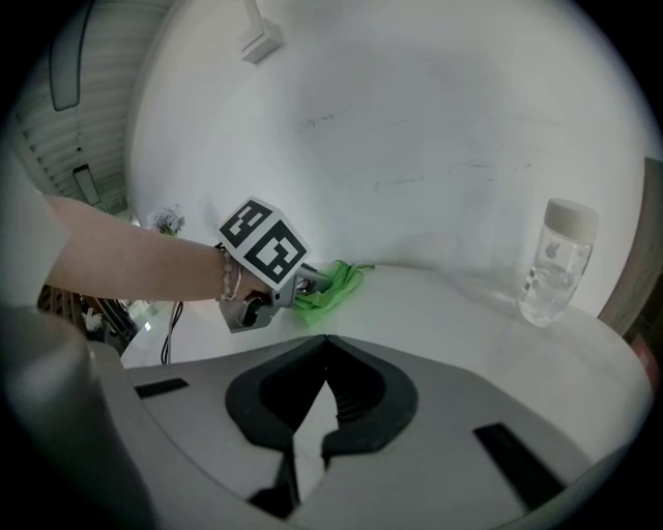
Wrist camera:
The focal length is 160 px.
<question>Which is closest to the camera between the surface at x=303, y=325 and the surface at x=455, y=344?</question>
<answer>The surface at x=455, y=344.</answer>
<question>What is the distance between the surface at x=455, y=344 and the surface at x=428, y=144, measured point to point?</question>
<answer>297 mm.</answer>
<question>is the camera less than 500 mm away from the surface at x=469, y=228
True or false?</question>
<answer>True.</answer>
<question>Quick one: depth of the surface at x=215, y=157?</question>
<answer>371 mm.</answer>
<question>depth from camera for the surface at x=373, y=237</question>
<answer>321 mm.</answer>
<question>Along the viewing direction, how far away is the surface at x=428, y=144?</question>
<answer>198 mm.</answer>
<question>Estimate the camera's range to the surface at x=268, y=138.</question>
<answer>291 mm.</answer>
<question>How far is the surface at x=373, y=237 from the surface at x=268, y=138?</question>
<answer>327 mm.</answer>
